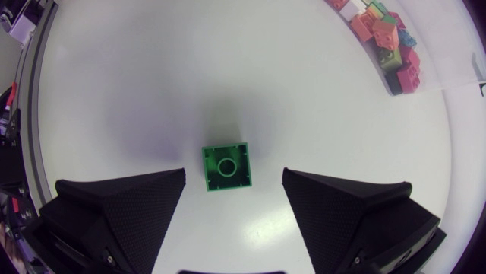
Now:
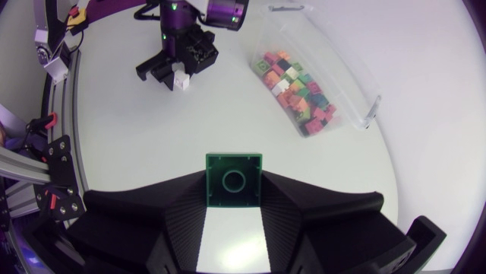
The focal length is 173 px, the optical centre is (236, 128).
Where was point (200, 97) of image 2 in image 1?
[216, 9]
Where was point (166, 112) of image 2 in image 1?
[150, 39]
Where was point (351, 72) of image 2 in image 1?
out of view
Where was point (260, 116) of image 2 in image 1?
[330, 49]
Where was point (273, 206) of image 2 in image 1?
on the gripper
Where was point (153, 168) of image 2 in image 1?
[119, 150]
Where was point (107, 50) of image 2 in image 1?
out of view
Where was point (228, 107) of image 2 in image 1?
[272, 26]
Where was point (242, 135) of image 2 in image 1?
[303, 77]
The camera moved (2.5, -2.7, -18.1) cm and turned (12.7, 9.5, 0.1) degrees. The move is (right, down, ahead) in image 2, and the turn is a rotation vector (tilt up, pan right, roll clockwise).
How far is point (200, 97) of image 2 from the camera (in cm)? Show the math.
In image 1: (216, 9)
Lens distortion: too large to triangulate
Depth by eye ≈ 35.7 cm
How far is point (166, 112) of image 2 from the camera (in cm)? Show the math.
In image 1: (150, 39)
Lens distortion: too large to triangulate
Depth by eye ≈ 32.7 cm
